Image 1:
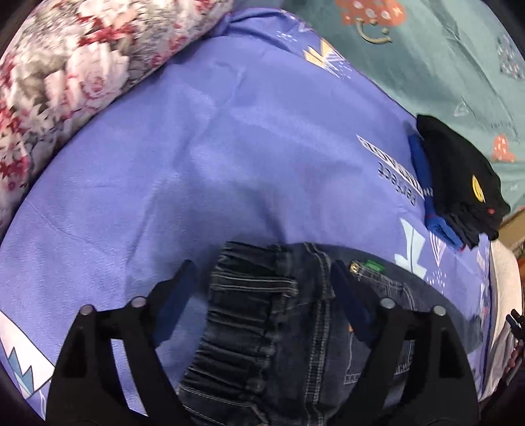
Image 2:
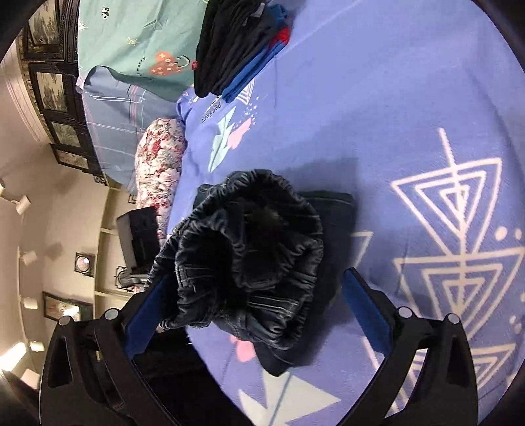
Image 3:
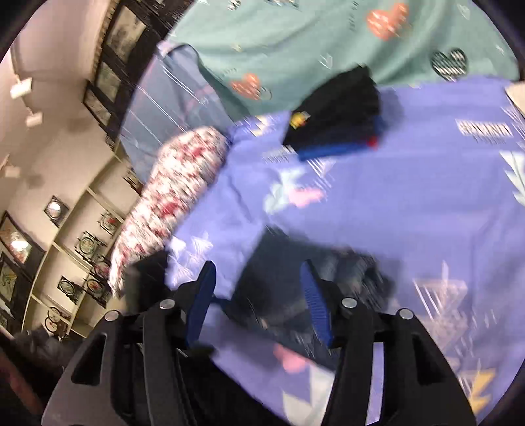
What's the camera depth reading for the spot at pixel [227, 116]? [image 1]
Depth: 0.190 meters.
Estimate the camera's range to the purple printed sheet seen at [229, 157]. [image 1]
Roughly 0.174 meters from the viewpoint.
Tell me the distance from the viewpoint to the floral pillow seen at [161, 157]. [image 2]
0.744 meters or so.
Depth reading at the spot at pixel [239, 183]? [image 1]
Somewhere near 0.167 meters.
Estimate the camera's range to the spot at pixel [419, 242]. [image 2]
The camera is 0.093 meters from the spot at pixel [419, 242].
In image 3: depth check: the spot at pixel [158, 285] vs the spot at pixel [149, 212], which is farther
the spot at pixel [149, 212]
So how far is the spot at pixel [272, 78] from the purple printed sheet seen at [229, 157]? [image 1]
I get 0.146 meters.
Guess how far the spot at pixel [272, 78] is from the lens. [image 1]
0.229 meters.
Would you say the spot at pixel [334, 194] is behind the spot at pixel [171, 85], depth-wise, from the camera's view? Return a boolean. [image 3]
false
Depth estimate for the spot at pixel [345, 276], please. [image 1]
Looks like 0.088 meters.
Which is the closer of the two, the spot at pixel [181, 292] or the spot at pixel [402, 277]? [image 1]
The closer one is the spot at pixel [181, 292].
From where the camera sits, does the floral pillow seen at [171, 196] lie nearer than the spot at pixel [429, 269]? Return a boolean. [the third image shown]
false
